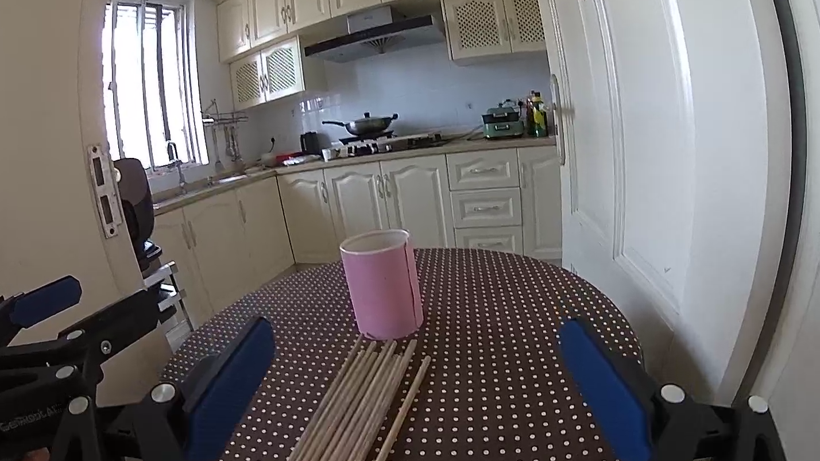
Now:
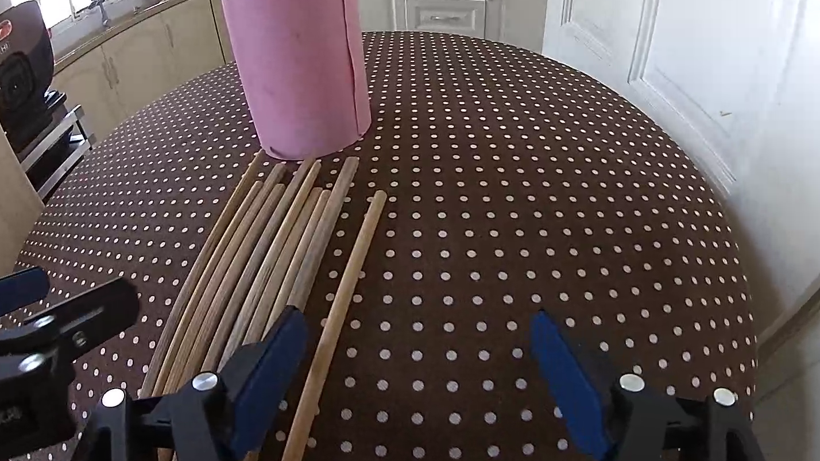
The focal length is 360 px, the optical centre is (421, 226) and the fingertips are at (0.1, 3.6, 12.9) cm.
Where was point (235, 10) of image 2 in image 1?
[351, 261]
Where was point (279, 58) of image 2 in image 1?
[373, 287]
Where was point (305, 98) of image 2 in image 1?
[387, 308]
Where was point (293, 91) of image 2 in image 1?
[381, 304]
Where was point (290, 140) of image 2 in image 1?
[378, 329]
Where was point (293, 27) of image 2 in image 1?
[382, 274]
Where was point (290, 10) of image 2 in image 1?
[381, 264]
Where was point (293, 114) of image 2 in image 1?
[380, 315]
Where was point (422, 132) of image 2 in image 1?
[454, 327]
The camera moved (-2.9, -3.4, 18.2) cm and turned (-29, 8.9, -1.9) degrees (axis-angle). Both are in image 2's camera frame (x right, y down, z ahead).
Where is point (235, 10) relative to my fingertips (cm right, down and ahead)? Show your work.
Match in image 1: (351, 261)
Lens distortion: too large to triangulate
Depth by eye ≈ 15.5 cm
Right of the camera ≈ -10.5 cm
Down from the camera ≈ -12.1 cm
From the fingertips = (right, down, depth) − fingertips = (-10.5, -12.1, 15.5) − (0.1, 3.6, 12.9) = (-10.6, -15.7, 2.6) cm
Would the fingertips close on that exact spot? no
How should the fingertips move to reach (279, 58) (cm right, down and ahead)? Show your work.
Match in image 1: (373, 287)
Lens distortion: too large to triangulate
Depth by eye ≈ 17.9 cm
Right of the camera ≈ -8.2 cm
Down from the camera ≈ -9.6 cm
From the fingertips = (right, down, depth) − fingertips = (-8.2, -9.6, 17.9) − (0.1, 3.6, 12.9) = (-8.3, -13.2, 5.0) cm
Would the fingertips close on that exact spot? no
